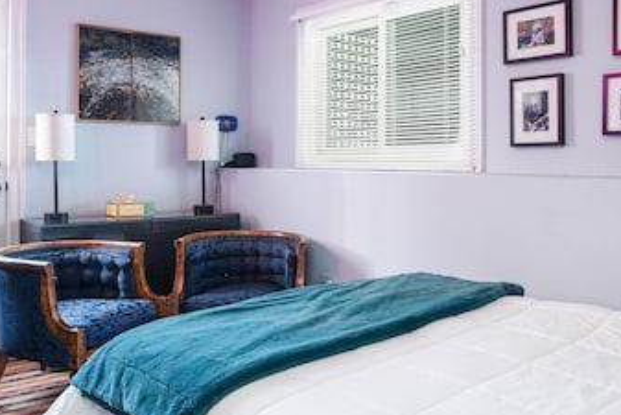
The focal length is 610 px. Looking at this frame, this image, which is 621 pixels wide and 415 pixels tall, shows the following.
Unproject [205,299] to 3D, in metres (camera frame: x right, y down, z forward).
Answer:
(-0.57, 0.49, 3.31)

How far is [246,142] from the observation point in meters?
4.66

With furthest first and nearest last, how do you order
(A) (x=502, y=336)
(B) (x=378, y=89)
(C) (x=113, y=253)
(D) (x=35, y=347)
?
(B) (x=378, y=89), (C) (x=113, y=253), (D) (x=35, y=347), (A) (x=502, y=336)

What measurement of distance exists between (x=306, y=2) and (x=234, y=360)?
316cm

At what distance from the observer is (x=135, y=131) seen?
4.07 metres

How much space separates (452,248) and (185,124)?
7.01 ft

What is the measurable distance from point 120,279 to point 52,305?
549 mm

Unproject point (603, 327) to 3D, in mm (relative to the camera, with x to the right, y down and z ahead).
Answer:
(902, 363, 1953)

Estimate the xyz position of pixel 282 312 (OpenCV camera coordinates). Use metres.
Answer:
(-0.09, 0.34, 2.02)

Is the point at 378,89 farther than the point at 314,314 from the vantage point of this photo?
Yes

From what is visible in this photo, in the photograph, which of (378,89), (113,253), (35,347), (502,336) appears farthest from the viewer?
(378,89)

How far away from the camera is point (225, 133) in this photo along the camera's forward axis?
14.9ft

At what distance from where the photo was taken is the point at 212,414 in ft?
4.49

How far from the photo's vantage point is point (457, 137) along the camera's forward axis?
11.0 feet

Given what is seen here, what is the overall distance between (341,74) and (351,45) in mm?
203

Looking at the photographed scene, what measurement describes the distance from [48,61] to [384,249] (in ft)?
7.70

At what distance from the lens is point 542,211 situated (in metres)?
2.81

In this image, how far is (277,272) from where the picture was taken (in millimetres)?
3664

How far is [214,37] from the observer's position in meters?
4.42

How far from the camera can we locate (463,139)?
3329 mm

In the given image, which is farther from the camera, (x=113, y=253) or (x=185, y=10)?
(x=185, y=10)

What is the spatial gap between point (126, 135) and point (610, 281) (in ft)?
9.74
